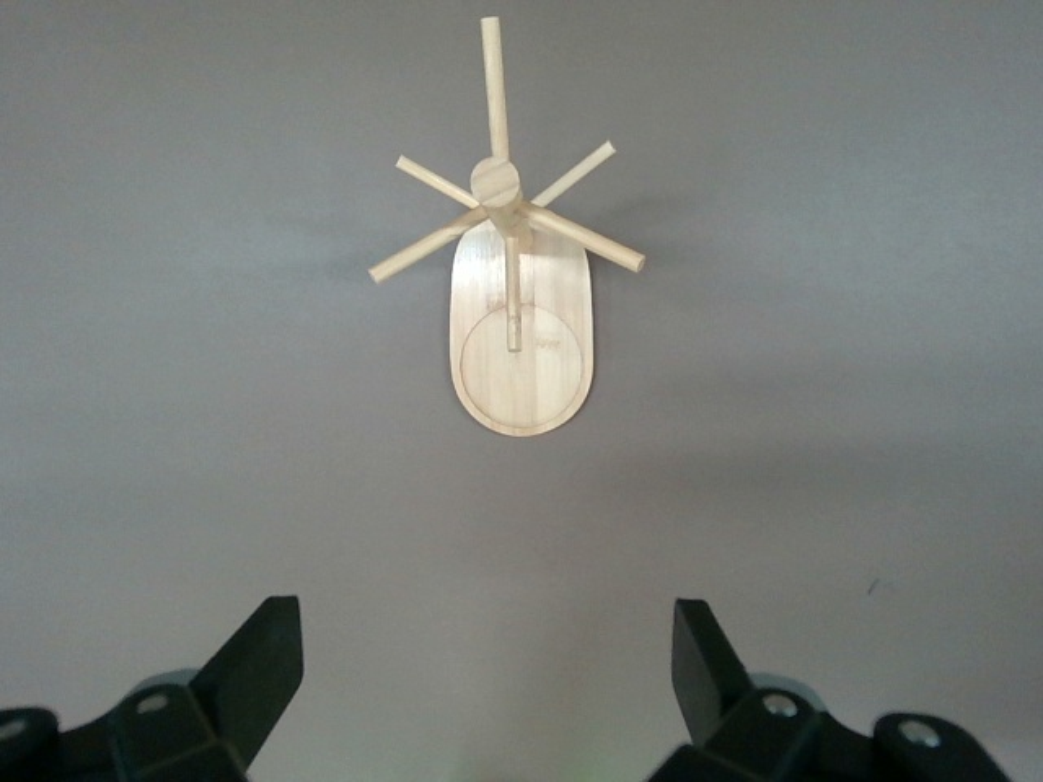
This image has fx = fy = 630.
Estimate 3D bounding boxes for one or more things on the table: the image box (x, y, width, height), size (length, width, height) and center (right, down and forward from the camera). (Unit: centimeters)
1. wooden mug rack: [370, 18, 274, 419]; [22.8, 19.6, 29.1]; [-0.9, -6.4, 46.9] cm

